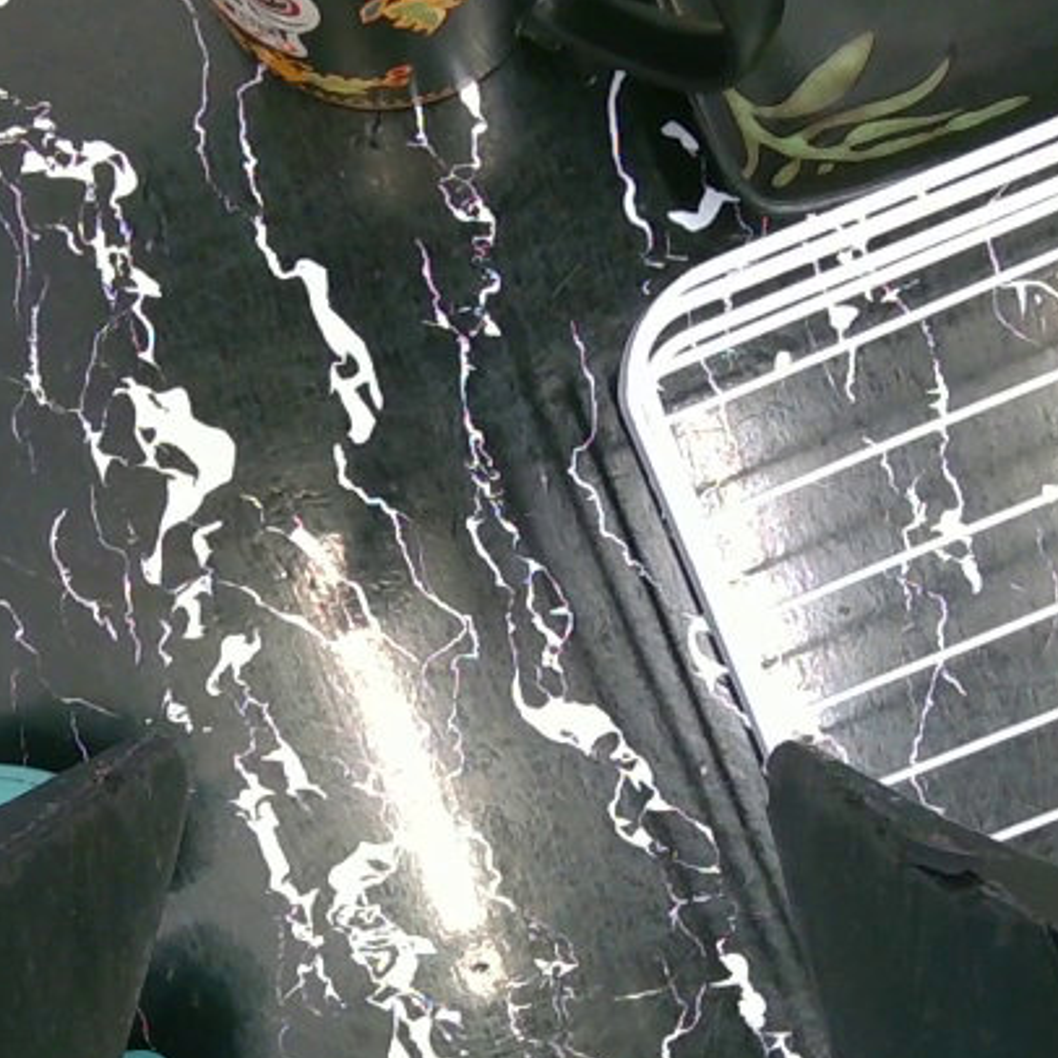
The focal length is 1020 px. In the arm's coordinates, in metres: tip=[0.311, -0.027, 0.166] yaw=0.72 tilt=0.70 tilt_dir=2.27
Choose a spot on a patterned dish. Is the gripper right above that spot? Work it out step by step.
Patterned dish: at (347, 40)
Going straight down, the gripper lands at: (477, 601)
Gap right in the picture ≈ -0.031 m
Gap up in the picture ≈ 0.133 m
Picture right, in the arm's axes = (cos(yaw), sin(yaw)) = (cos(0.72), sin(0.72)) = (0.752, 0.659)
Picture up, in the arm's axes = (-sin(yaw), cos(yaw)) = (-0.659, 0.752)
Move = gap right · picture right + gap up · picture up = -0.031 · (0.752, 0.659) + 0.133 · (-0.659, 0.752) = (-0.111, 0.080) m
New position = tip + move = (0.311, -0.027) + (-0.111, 0.080) = (0.200, 0.053) m
Length of the move = √((-0.111)² + 0.080²) = 0.137 m
Lined up (within 0.02 m)? 0.137 ≥ 0.02, so no
